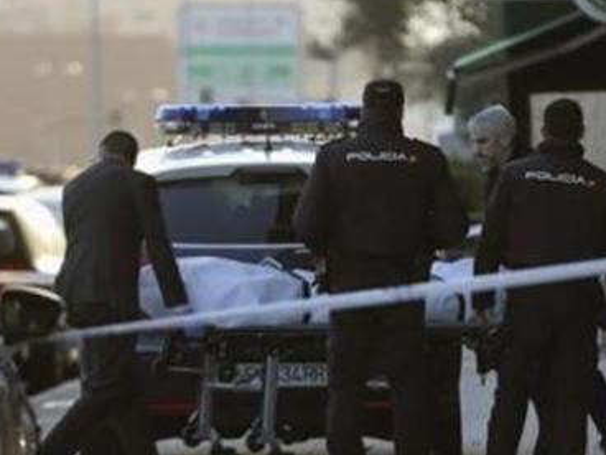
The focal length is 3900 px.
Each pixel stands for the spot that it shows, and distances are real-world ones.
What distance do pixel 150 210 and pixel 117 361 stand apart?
0.67 metres

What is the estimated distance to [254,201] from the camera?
59.8 feet

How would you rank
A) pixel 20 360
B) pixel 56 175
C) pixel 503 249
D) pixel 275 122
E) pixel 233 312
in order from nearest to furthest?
pixel 233 312
pixel 503 249
pixel 275 122
pixel 20 360
pixel 56 175

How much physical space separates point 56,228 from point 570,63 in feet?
14.5

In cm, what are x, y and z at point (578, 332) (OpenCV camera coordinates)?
(109, 41, 1545)

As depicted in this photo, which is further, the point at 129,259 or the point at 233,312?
the point at 129,259

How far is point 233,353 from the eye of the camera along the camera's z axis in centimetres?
1695

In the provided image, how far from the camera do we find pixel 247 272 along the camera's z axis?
17.1m

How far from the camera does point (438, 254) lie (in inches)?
695

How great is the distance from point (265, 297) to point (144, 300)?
78 centimetres

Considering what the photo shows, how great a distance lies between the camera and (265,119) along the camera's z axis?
62.9 ft

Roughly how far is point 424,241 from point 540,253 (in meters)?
0.51

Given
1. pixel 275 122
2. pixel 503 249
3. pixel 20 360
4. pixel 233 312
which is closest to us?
pixel 233 312

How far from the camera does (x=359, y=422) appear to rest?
15.9m

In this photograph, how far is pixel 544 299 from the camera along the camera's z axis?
1536cm

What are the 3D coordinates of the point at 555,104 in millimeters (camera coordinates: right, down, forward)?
(1003, -487, 15495)

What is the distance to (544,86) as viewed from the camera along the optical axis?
32067 millimetres

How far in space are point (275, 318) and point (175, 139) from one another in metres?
3.52

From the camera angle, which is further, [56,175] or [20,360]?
[56,175]

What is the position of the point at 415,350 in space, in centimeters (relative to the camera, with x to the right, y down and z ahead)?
(45, 49, 1569)

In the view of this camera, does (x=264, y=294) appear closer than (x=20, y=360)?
Yes

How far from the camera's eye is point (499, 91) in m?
33.1

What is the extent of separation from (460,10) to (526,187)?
4309cm
